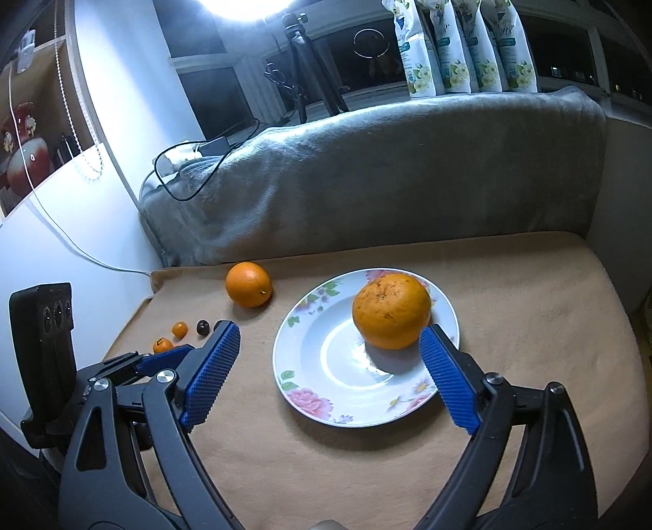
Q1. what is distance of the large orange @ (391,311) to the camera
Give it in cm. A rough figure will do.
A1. 20 centimetres

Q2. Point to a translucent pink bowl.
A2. no translucent pink bowl in view

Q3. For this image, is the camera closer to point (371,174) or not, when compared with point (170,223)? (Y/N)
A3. Y

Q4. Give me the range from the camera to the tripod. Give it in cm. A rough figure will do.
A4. 31 centimetres

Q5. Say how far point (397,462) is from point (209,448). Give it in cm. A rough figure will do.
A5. 19 centimetres

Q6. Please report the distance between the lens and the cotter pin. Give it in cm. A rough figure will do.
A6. no cotter pin visible

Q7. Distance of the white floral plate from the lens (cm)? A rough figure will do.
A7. 24 centimetres

